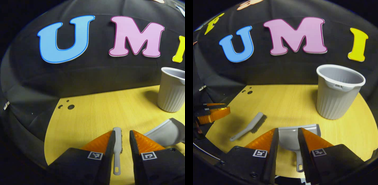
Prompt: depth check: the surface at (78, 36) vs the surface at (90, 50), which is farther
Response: The surface at (90, 50)

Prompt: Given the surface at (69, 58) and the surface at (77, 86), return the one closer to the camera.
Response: The surface at (69, 58)

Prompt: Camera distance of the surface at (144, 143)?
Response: 7.6 cm

